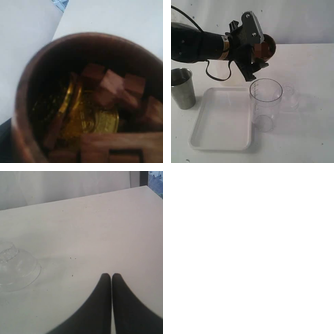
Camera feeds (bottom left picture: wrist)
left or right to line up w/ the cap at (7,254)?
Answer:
Left
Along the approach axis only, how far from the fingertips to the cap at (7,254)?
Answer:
21.7 centimetres
